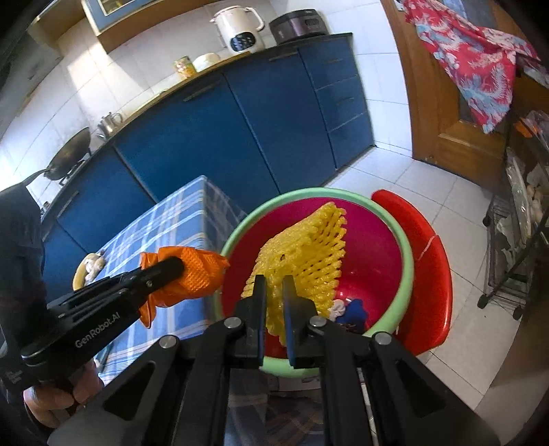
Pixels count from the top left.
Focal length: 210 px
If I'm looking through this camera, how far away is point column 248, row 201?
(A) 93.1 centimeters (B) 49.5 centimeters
A
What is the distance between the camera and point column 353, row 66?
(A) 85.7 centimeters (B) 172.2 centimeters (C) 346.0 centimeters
A
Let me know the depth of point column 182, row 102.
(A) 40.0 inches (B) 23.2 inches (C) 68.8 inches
B
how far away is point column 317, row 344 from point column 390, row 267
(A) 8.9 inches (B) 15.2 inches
A
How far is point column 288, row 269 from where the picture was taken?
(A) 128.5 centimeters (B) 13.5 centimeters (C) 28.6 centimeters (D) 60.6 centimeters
B
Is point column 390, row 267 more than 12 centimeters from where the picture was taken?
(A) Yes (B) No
A
